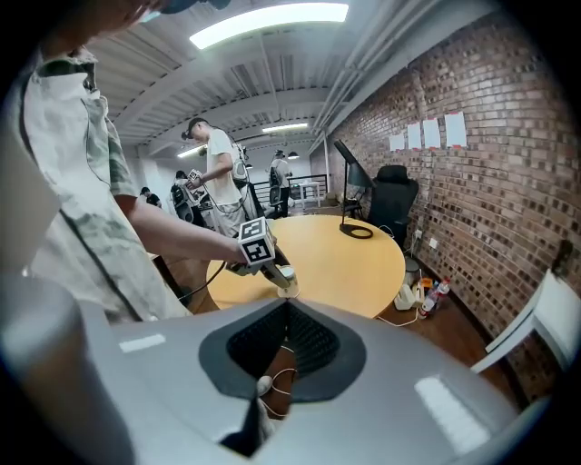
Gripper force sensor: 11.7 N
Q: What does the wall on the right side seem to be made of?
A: Reddish-brown bricks
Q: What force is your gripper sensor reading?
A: 11.7 N
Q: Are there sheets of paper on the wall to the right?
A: Yes, there are white sheets of paper on the wall.
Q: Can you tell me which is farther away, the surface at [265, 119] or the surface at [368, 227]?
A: surface at [265, 119]
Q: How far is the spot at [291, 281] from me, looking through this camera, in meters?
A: 0.377
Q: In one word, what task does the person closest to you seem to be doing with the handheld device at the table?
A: Grasping
